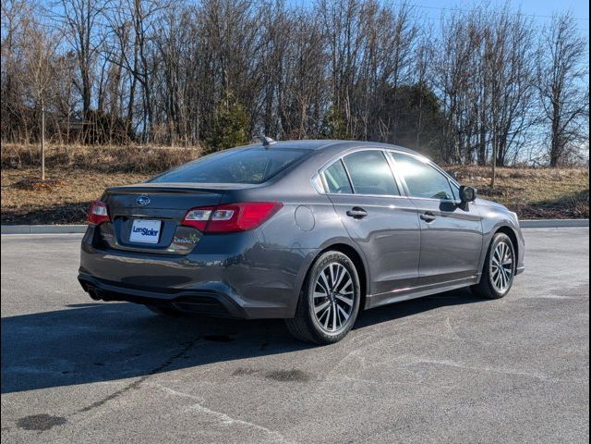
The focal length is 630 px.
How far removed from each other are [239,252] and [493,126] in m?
24.3

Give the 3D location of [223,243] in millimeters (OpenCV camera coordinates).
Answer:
(-471, 143, 4156)

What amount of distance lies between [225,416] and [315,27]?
100 ft

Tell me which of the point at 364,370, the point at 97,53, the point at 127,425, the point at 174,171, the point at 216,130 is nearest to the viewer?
the point at 127,425

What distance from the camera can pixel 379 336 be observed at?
505 cm

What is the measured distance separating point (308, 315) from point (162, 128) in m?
22.5

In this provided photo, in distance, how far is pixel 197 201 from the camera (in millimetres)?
4270

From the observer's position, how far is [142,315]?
5.59 metres

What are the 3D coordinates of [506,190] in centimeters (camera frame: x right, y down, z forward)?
(754, -114, 2258)

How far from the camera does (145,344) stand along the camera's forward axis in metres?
4.66

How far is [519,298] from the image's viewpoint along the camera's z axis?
671 centimetres

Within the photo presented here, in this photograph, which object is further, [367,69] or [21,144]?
[367,69]

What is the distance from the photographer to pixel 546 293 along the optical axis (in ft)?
22.8

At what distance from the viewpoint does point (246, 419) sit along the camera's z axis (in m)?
3.30

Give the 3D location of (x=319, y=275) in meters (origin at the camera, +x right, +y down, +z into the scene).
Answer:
(0.18, 0.39, 4.61)

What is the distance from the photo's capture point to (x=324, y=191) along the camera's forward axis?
4.83 metres

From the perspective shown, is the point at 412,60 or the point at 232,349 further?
the point at 412,60

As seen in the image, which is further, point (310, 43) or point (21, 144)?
point (310, 43)

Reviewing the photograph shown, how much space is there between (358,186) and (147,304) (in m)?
1.94

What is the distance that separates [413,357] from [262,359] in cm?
106

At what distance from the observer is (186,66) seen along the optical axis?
103ft

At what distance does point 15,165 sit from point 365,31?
19.1m

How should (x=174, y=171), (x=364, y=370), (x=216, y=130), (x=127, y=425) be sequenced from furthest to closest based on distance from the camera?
(x=216, y=130), (x=174, y=171), (x=364, y=370), (x=127, y=425)
